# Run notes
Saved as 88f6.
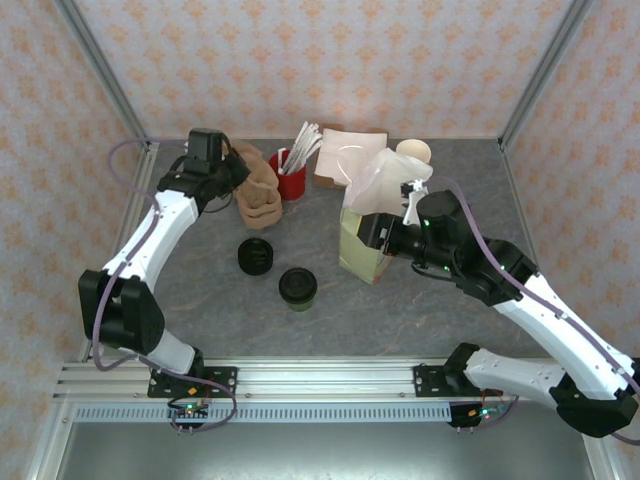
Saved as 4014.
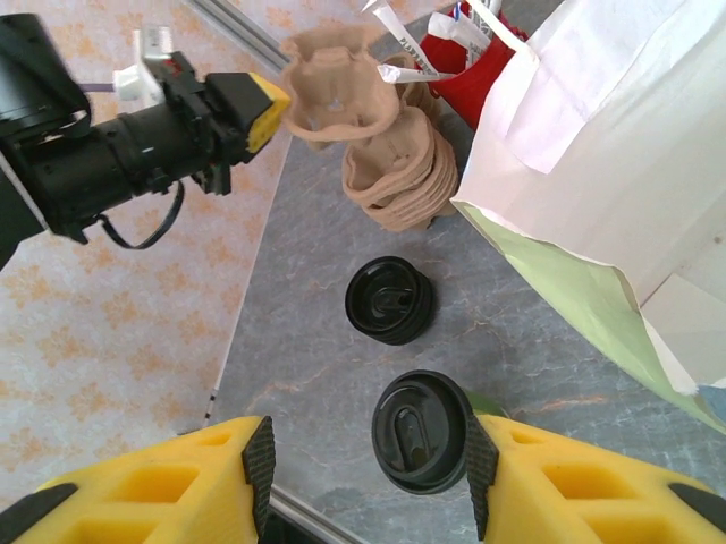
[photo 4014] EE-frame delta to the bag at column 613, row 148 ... Right by 12.2 cm, then up by 3.1 cm, then forward by 15.4 cm
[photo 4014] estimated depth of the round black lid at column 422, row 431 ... 31.8 cm
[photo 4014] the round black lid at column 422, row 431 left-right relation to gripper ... Right
